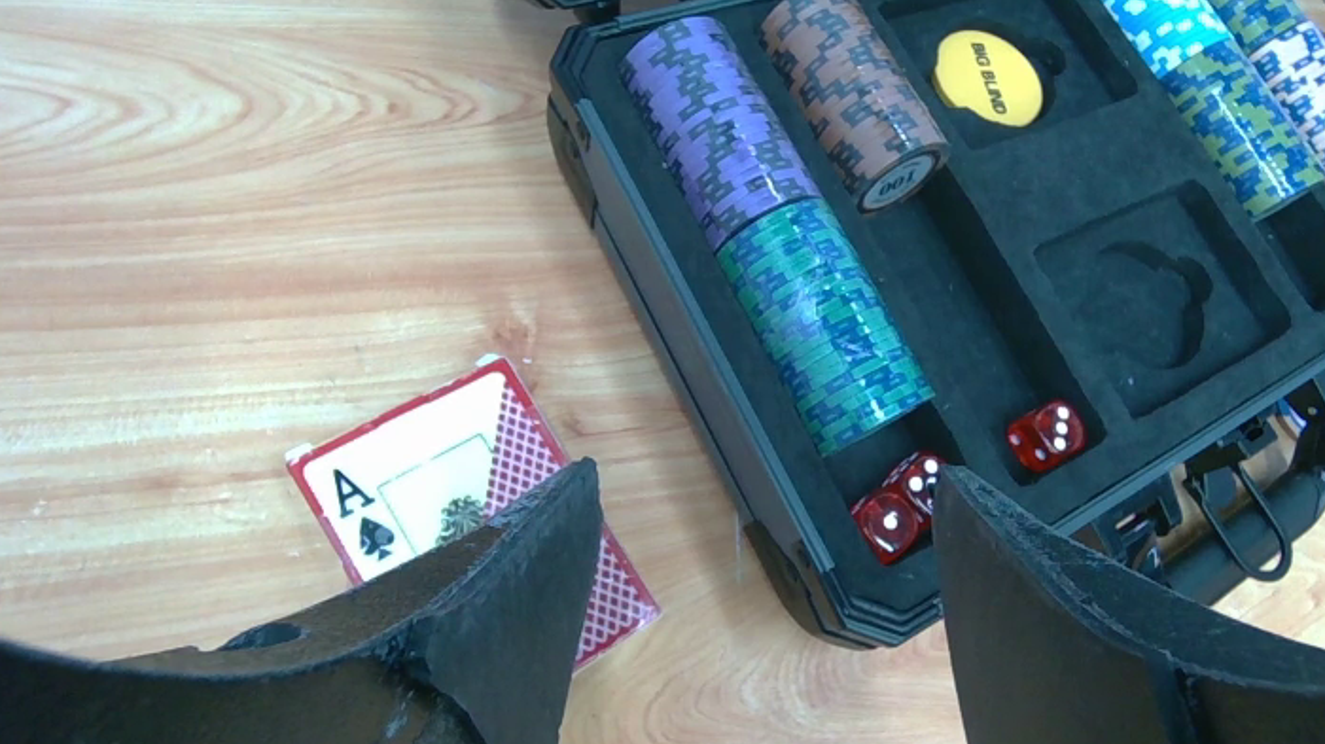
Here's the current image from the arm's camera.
**gripper aperture needed for the dice at pixel [1045, 436], in centimeters? Number only.**
2.4

**At what distance from the camera does the yellow button appear, in centimeters? Number only.**
32.2

